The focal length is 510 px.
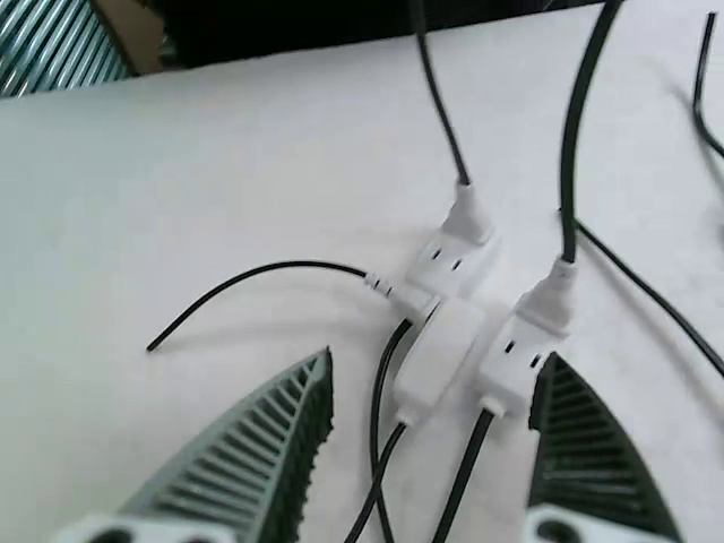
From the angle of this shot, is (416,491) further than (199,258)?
No

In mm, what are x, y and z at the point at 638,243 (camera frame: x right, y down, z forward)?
(123, -9, 221)

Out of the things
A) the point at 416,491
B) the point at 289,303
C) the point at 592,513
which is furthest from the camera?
the point at 289,303

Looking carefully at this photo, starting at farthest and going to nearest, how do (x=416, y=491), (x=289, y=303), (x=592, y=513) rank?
(x=289, y=303) > (x=416, y=491) > (x=592, y=513)

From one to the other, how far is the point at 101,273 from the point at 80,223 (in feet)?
0.118

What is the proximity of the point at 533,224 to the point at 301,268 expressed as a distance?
10.8 centimetres

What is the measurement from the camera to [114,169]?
28.6cm

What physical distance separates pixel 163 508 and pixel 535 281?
176 mm

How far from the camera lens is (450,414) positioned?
199 mm

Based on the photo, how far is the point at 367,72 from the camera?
295 mm

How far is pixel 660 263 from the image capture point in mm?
216

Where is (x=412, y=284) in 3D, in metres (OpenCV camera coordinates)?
(0.026, 0.008, 0.215)

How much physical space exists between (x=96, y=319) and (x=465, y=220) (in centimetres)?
17.7

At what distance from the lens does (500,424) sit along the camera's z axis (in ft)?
0.638

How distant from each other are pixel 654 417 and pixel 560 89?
16.4cm

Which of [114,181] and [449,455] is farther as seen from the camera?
[114,181]

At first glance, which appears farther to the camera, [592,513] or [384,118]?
[384,118]

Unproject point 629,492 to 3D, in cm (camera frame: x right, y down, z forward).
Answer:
(4.5, 3.6, 8.3)

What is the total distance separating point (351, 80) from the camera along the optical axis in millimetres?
293

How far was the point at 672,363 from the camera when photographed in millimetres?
197

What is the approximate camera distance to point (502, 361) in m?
0.193

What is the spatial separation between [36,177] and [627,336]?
0.311 meters

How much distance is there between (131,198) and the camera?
0.275m
